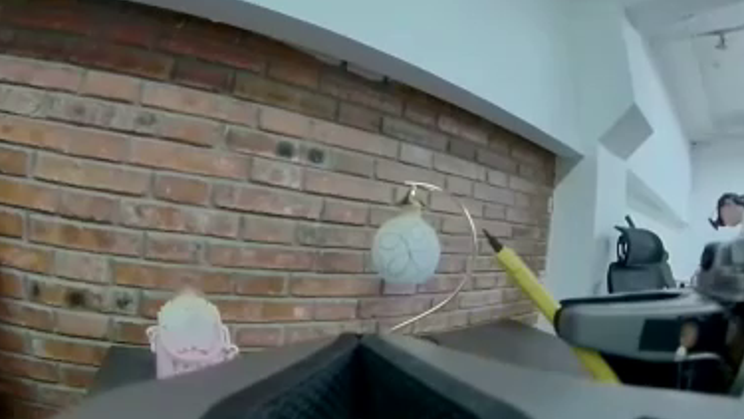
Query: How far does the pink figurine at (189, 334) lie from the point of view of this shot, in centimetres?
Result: 36.8
